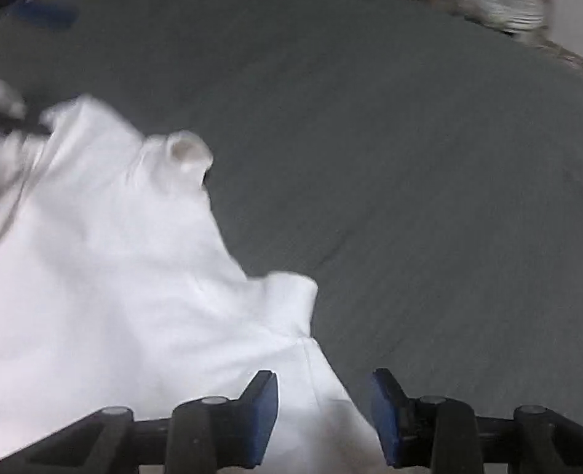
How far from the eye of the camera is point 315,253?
257 millimetres

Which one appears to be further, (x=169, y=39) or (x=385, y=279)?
(x=169, y=39)

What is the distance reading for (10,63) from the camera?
446mm

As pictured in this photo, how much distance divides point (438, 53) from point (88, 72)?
1.117 feet

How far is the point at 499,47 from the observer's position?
1.355 feet

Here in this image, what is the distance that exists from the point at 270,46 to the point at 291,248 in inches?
9.55

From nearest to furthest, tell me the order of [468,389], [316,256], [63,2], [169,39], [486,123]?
1. [468,389]
2. [316,256]
3. [486,123]
4. [169,39]
5. [63,2]

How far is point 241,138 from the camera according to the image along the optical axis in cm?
32.4

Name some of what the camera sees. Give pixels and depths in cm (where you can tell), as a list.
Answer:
- white cotton garment [59, 289]
- dark grey bed sheet [440, 191]: 28.5 cm

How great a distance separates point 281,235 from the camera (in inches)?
10.51

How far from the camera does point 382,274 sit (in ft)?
0.812

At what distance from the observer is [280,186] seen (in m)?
0.293

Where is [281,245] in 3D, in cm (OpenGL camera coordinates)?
(-0.6, -0.5, -26.3)

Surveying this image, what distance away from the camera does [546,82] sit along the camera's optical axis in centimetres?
37.2

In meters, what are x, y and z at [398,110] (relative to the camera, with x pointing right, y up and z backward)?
(0.082, 0.099, -0.341)

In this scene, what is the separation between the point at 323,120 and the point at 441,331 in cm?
18.3

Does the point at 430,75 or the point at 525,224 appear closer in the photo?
the point at 525,224

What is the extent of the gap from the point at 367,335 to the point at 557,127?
10.02 inches
